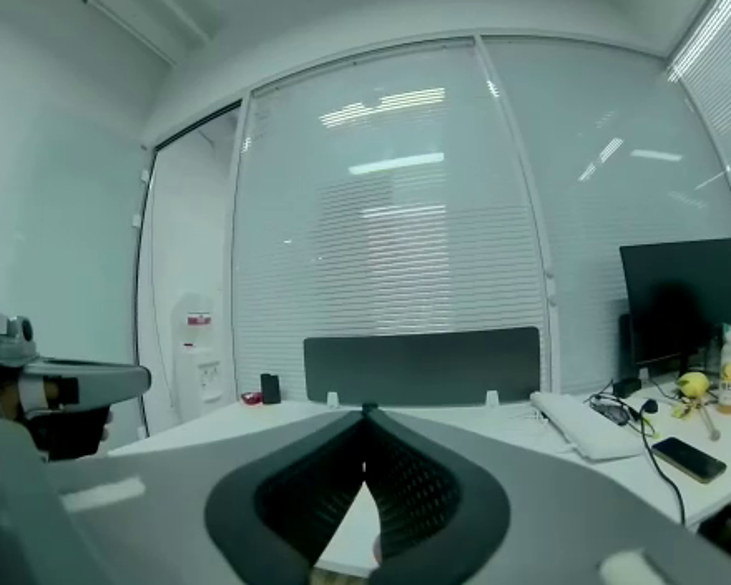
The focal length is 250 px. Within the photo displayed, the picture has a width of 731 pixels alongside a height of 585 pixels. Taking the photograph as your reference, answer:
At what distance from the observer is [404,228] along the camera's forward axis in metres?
0.851

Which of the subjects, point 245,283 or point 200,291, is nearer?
point 245,283

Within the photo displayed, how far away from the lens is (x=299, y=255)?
95.3 centimetres

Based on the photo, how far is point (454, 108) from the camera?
831mm

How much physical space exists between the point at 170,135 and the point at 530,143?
2.128 m

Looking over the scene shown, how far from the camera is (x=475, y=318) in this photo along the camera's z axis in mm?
766

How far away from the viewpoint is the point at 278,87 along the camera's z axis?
1090 millimetres

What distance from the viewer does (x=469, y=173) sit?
0.802 metres

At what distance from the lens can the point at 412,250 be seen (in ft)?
2.748

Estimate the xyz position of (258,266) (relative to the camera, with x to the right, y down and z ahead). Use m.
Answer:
(-0.450, -0.108, 1.005)

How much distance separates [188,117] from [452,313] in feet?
6.358

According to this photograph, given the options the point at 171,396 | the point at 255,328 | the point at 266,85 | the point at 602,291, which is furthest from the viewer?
the point at 171,396

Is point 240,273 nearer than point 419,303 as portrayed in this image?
No

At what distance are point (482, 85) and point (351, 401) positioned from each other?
1345 mm

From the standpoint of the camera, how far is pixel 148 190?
54.96 inches

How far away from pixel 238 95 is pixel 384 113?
3.066 feet

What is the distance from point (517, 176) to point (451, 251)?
0.371m

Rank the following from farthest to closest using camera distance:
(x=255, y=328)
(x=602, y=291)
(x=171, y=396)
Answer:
(x=171, y=396) → (x=255, y=328) → (x=602, y=291)

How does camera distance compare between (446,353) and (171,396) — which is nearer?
(446,353)

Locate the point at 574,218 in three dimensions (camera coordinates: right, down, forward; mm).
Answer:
(715, -253, 694)

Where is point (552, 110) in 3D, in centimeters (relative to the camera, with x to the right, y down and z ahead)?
(73.9, -72.2, 72.1)

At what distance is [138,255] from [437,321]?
6.201 ft

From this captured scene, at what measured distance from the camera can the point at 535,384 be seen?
0.667 meters
